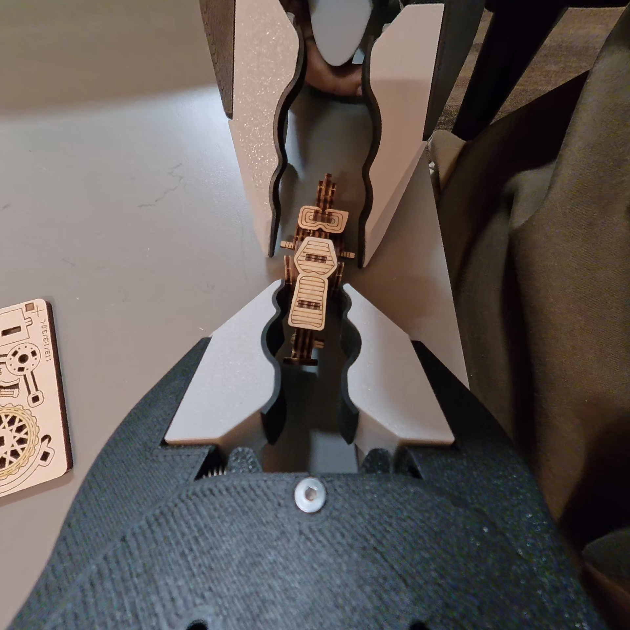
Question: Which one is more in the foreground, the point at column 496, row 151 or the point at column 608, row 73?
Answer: The point at column 608, row 73, by the look of it.

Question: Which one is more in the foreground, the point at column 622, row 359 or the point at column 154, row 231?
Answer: The point at column 622, row 359, by the look of it.

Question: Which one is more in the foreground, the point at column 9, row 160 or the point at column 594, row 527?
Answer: The point at column 594, row 527, by the look of it.

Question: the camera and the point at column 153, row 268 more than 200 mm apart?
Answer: Nope.

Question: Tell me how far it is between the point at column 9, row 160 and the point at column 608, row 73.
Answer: Close to 326 mm.

